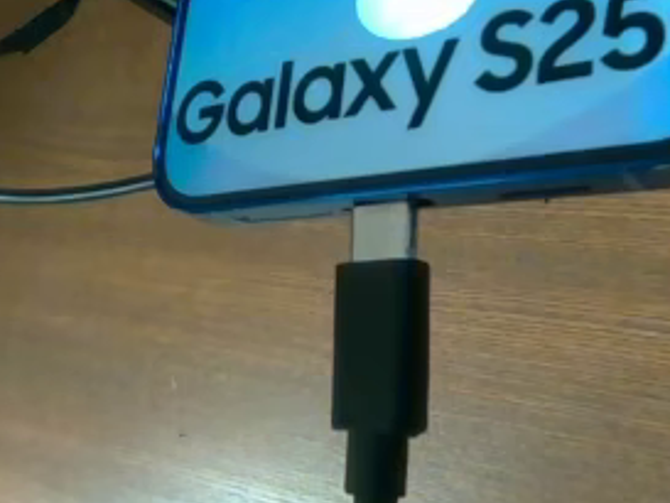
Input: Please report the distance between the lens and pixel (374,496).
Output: 8.9 centimeters
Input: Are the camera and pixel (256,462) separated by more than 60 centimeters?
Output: nope
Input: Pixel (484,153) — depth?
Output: 8.1 centimeters
